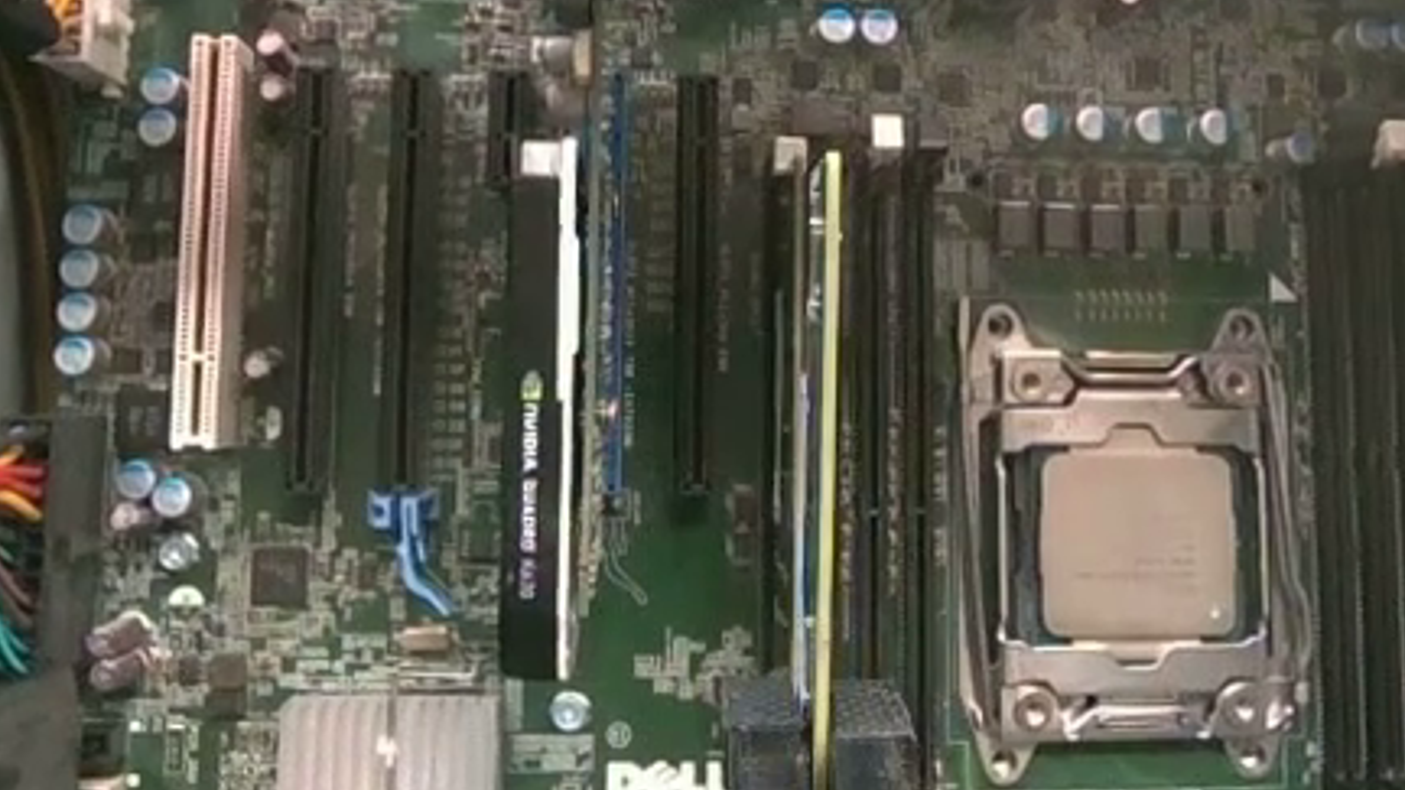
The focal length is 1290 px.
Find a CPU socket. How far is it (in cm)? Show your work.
Location: (1133, 590)
Edge pixels: (1125, 351), (1135, 738)
Size in the image = √((1135 − 1125)² + (738 − 351)²) = 387 px
True size ≈ 8.3 cm
Depth = focal length × true size / size in the image = 1290 × 8.3 / 387 = 27.7 cm
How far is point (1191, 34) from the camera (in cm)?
29.8
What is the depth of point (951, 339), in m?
0.286
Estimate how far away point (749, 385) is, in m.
0.282
